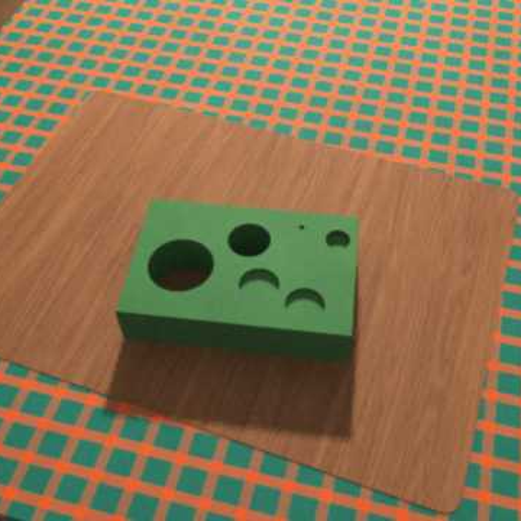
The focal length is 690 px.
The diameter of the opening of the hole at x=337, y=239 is 20 mm.
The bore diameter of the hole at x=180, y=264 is 52 mm.
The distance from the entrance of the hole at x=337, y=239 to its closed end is 7 mm.
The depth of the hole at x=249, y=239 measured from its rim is 34 mm.
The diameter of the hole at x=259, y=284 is 31 mm.
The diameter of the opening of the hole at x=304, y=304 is 30 mm.
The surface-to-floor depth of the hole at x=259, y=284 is 5 mm.
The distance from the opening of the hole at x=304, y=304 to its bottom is 5 mm.
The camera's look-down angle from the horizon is 52 deg.
